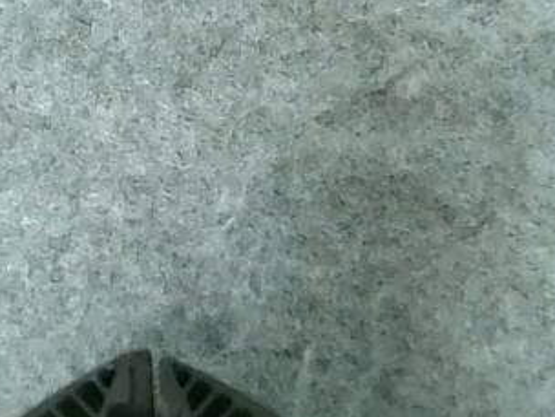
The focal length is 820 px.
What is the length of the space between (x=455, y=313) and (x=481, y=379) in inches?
0.52

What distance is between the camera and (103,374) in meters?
0.124

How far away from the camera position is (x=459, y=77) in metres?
0.181

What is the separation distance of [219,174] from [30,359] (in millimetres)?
51

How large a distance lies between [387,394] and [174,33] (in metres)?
0.085

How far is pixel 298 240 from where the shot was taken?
0.164 m

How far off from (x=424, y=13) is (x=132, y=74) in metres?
0.065

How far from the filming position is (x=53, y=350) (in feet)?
0.490

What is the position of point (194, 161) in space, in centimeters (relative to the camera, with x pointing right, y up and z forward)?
(-1.7, 0.9, 16.5)

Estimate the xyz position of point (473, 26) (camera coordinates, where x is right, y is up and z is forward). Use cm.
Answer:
(4.2, 3.9, 18.6)

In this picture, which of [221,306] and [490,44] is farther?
[490,44]

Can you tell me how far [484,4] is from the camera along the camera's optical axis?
188 millimetres

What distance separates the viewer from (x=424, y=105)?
0.583 ft

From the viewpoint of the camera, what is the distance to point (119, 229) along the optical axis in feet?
0.519

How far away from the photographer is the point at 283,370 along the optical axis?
0.155 metres

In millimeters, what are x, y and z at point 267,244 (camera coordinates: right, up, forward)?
(-2, -7, 162)

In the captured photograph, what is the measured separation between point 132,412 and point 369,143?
0.081 metres

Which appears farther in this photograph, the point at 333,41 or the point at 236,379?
the point at 333,41

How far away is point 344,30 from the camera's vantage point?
0.180 m
